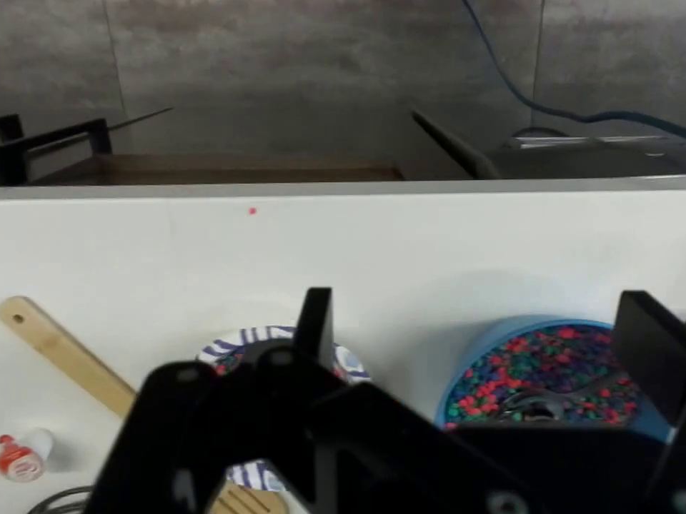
Measured from the camera, is the spot at pixel (505, 93) farther than the spot at pixel (323, 269)? (yes/no)
=> Yes
Measured from the camera, is the spot at pixel (320, 123) farther than the spot at pixel (226, 212)? (yes/no)
=> Yes
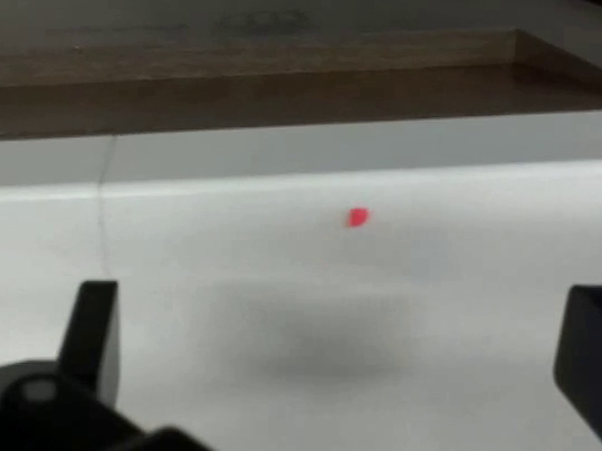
Measured from the camera, is the spot at pixel (242, 37) farther than the spot at pixel (421, 364)? (yes/no)
=> Yes
Measured from the camera, is the spot at pixel (80, 276) farther than the spot at pixel (17, 45)? (yes/no)
=> No
